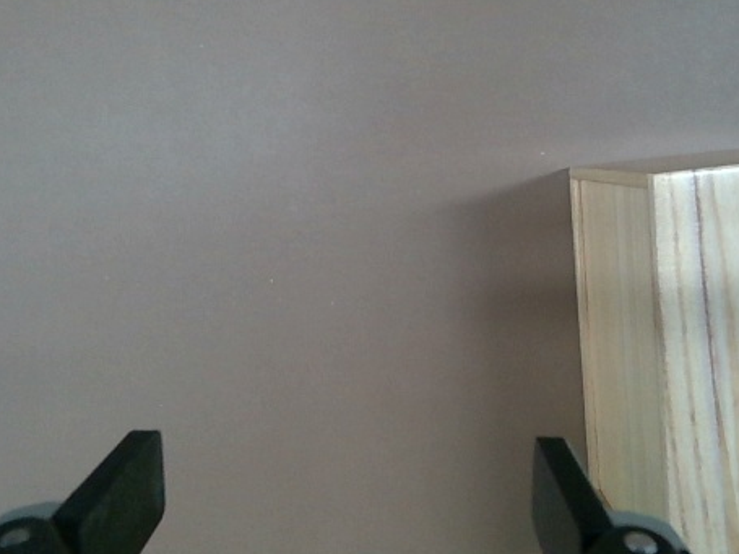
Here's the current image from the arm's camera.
Looking at the image, how far left or right of the fingertips is the block @ (x=738, y=273) in inches?
=> right by 9.7
Estimate how much forward motion is left before the fingertips draw level with the block @ (x=738, y=273). (in inches) Number only.
=> 10.3
What is the vertical displacement of the block @ (x=738, y=273) from the gripper axis in the gripper's own frame in inches?
=> up by 0.5
